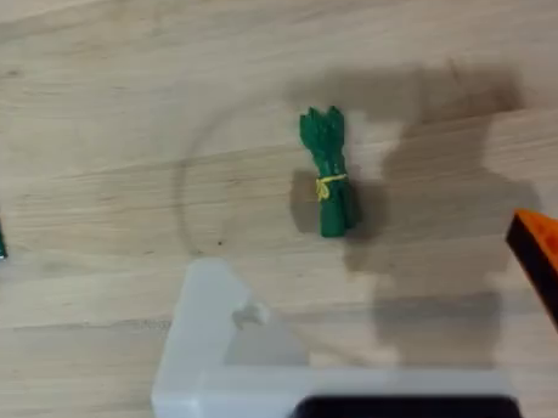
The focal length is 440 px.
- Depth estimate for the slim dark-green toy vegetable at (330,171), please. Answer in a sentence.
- From where the picture was taken, the slim dark-green toy vegetable at (330,171) is about 33.5cm away.
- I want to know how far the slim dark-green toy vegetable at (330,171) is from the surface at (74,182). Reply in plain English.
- Straight-line distance, the slim dark-green toy vegetable at (330,171) to the surface at (74,182): 23.4cm.
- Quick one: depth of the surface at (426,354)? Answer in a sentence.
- By my estimate, the surface at (426,354) is 36.3cm from the camera.
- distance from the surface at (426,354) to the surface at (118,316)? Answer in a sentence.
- The segment joining the surface at (426,354) and the surface at (118,316) has a length of 27.9cm.
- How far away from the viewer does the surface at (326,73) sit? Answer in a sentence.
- The image puts the surface at (326,73) at a depth of 34.6cm.
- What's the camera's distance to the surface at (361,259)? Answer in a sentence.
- The distance from the camera to the surface at (361,259) is 36.2cm.
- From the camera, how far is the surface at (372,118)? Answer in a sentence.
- Relative to the camera, the surface at (372,118) sits at a depth of 34.3cm.
